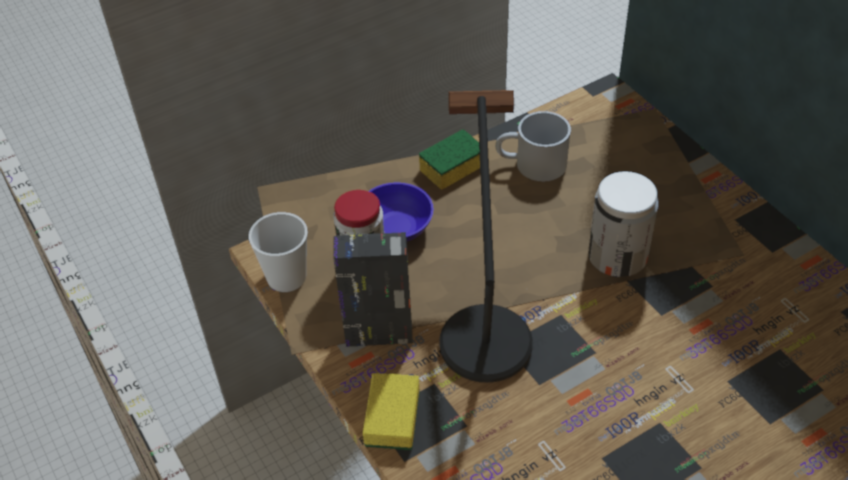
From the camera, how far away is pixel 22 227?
292.4cm

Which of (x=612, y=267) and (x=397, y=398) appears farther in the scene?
(x=612, y=267)

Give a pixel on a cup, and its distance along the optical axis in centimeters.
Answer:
(279,240), 158.3 centimeters

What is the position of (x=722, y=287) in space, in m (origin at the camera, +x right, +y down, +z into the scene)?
(0.440, 0.070, 1.559)

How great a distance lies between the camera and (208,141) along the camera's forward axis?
1.929m

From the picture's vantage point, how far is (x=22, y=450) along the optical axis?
2.450m

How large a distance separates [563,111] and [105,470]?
1.351 m

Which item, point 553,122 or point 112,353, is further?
point 553,122

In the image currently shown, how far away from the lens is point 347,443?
2.435 meters

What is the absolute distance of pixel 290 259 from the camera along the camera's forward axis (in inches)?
59.62

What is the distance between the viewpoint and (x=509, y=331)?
58.82 inches

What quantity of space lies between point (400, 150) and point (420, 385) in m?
0.868

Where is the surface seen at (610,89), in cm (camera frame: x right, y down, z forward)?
(32.8, -26.5, 186.3)

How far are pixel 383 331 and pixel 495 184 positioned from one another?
36.1 centimetres

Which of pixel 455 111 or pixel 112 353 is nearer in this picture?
pixel 112 353

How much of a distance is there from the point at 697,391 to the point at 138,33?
1.025 metres

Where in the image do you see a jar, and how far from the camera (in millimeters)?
(622, 224), 1486 millimeters

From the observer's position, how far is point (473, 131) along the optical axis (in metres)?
2.328

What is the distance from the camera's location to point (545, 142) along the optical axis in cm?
175.8
